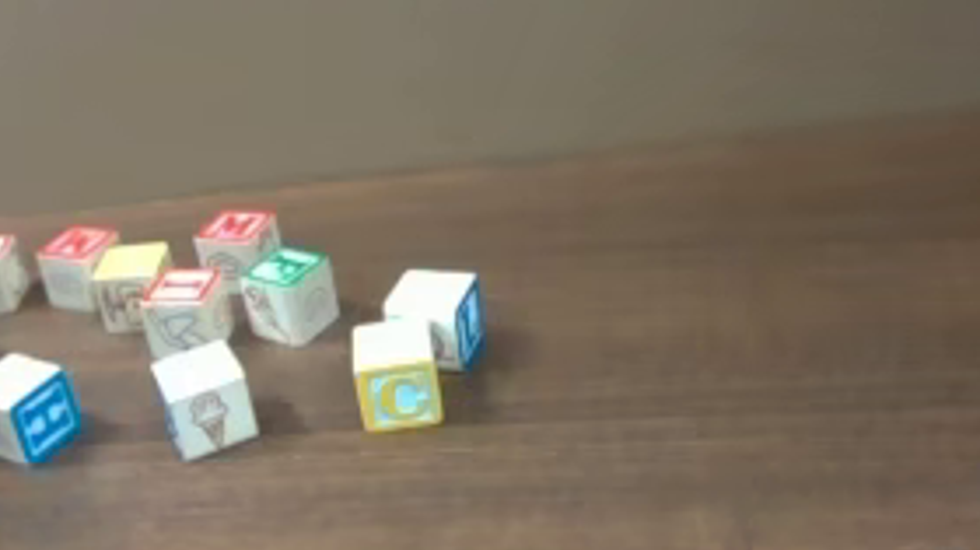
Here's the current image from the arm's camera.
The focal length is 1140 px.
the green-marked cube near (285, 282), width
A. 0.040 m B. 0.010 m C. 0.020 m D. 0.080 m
A. 0.040 m
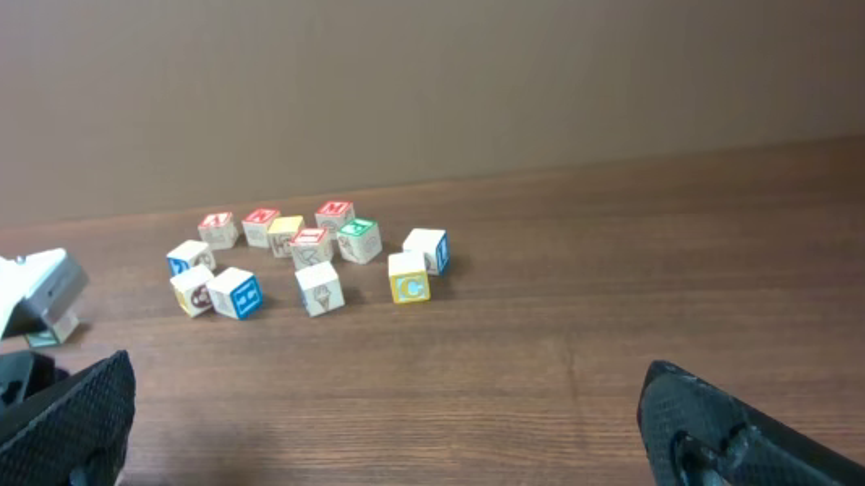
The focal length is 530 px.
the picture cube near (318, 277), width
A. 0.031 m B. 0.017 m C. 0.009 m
A. 0.031 m
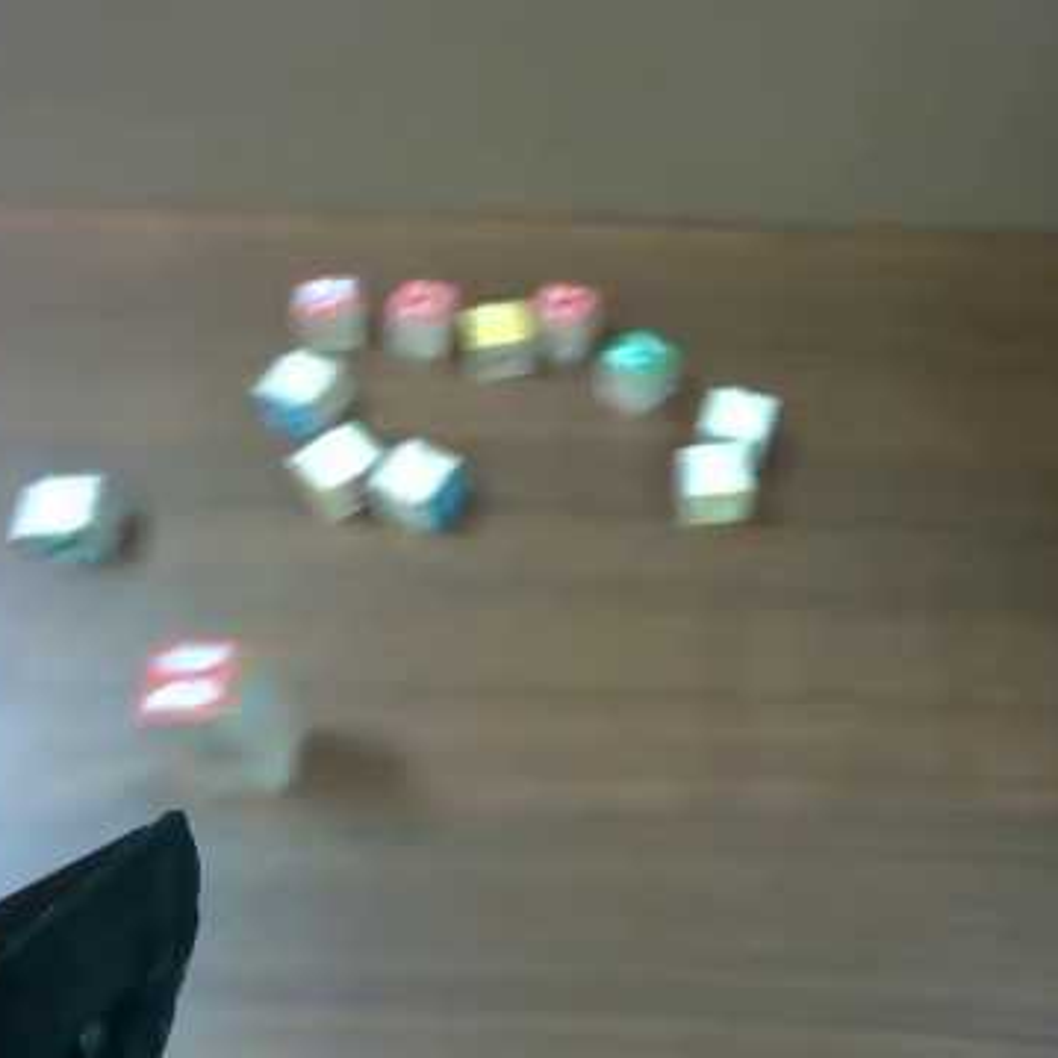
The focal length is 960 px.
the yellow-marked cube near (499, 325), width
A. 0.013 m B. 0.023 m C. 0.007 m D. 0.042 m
D. 0.042 m
